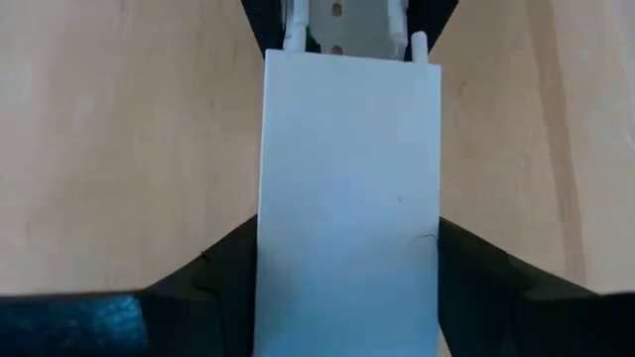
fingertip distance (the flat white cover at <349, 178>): 3.0cm
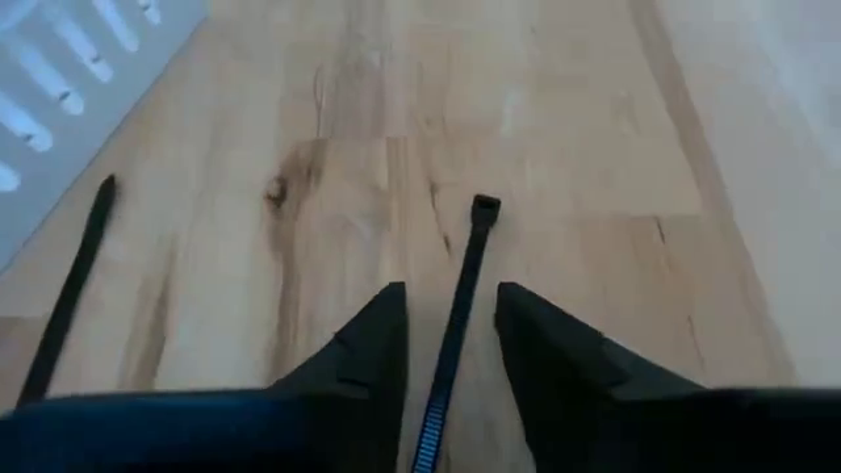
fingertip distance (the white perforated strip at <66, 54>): 13.5cm
